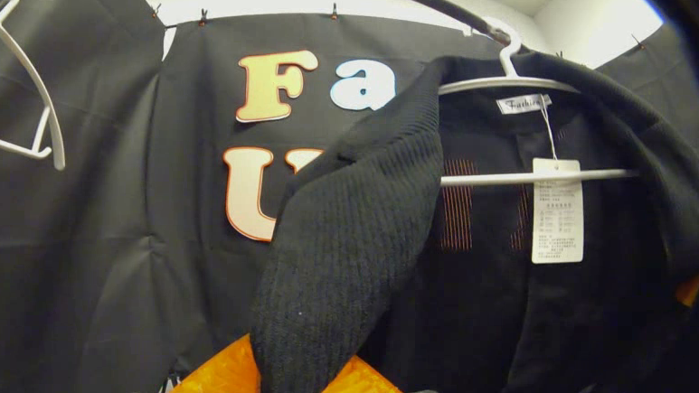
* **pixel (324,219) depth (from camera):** 13.4 cm
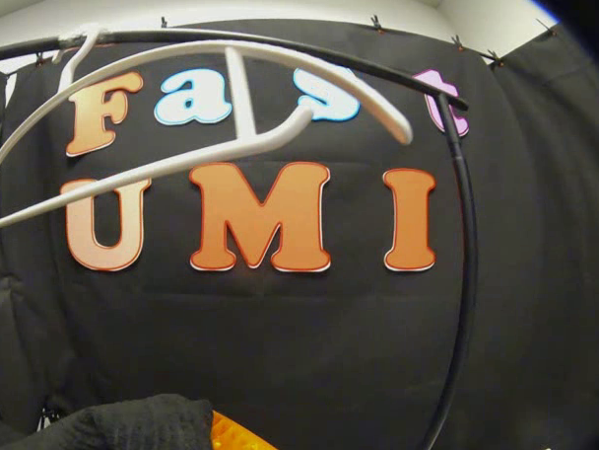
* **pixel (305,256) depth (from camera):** 82.4 cm
